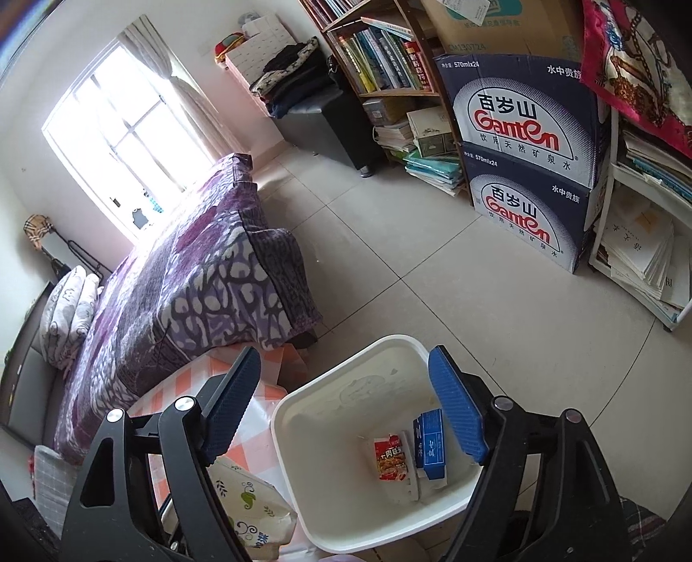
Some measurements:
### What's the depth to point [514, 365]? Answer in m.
About 0.434m

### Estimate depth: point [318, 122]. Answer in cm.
About 97.2cm

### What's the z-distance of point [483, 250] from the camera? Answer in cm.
About 62.6cm

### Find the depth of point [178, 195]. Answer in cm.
About 206.6cm

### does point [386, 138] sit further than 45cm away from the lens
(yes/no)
Yes

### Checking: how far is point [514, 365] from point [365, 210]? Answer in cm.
About 73.5cm

